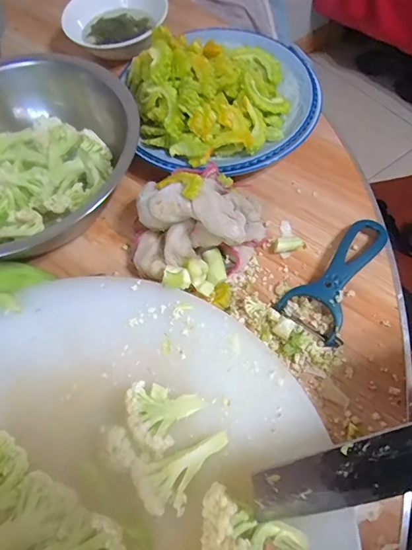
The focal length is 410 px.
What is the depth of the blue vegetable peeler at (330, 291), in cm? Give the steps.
Endpoints: (388, 236), (318, 334)
Physical size ≈ 11.6 cm
Size in the image = √((388 - 318)² + (334 - 236)²) = 120 px
Distance = focal length × physical size / size in the image = 410 × 11.6 / 120 = 39.6 cm
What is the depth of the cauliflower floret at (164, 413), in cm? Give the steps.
Endpoints: (125, 403), (203, 403)
Physical size ≈ 5.9 cm
Size in the image = 203 - 125 = 78 px
Distance = focal length × physical size / size in the image = 410 × 5.9 / 78 = 31.0 cm
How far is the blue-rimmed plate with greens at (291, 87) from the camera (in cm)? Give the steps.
Endpoints: (139, 140), (306, 139)
Physical size ≈ 19.5 cm
Size in the image = √((306 - 139)² + (140 - 139)²) = 167 px
Distance = focal length × physical size / size in the image = 410 × 19.5 / 167 = 47.9 cm
